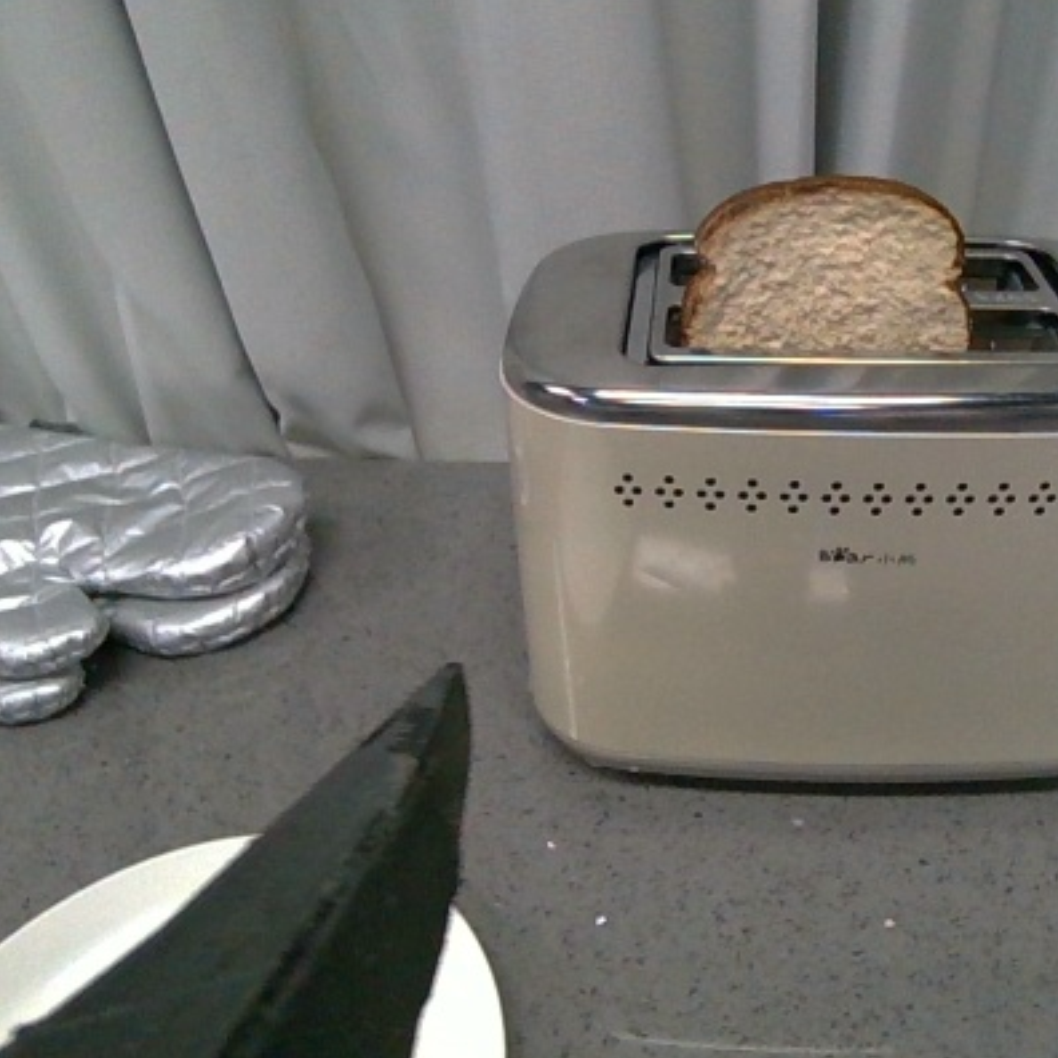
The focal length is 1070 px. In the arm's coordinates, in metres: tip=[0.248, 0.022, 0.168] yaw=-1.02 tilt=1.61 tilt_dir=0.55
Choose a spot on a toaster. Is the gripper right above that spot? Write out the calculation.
Toaster: pixel (808, 567)
Going straight down, the gripper lands: below the image
Gap right in the image ≈ 0.031 m
Gap up in the image ≈ 0.220 m
Image right, in the arm's axes = (cos(yaw), sin(yaw)) = (cos(-1.02), sin(-1.02)) = (0.523, -0.852)
Image up, in the arm's axes = (-sin(yaw), cos(yaw)) = (0.852, 0.523)
Move = gap right × image right + gap up × image up = 0.031 × (0.523, -0.852) + 0.220 × (0.852, 0.523) = (0.204, 0.089) m
New position = tip + move = (0.248, 0.022) + (0.204, 0.089) = (0.452, 0.111) m
Length of the move = √(0.204² + 0.089²) = 0.223 m
Lined up (within 0.02 m)? 0.223 ≥ 0.02, so no
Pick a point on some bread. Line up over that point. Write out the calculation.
Bread: pixel (816, 265)
Going straight down, the gripper lands: below the image
Gap right in the image ≈ 0.035 m
Gap up in the image ≈ 0.271 m
Image right, in the arm's axes = (cos(yaw), sin(yaw)) = (cos(-1.02), sin(-1.02)) = (0.523, -0.852)
Image up, in the arm's axes = (-sin(yaw), cos(yaw)) = (0.852, 0.523)
Move = gap right × image right + gap up × image up = 0.035 × (0.523, -0.852) + 0.271 × (0.852, 0.523) = (0.249, 0.112) m
New position = tip + move = (0.248, 0.022) + (0.249, 0.112) = (0.497, 0.134) m
Length of the move = √(0.249² + 0.112²) = 0.273 m
Already lined up (within 0.02 m)? 0.273 ≥ 0.02, so no
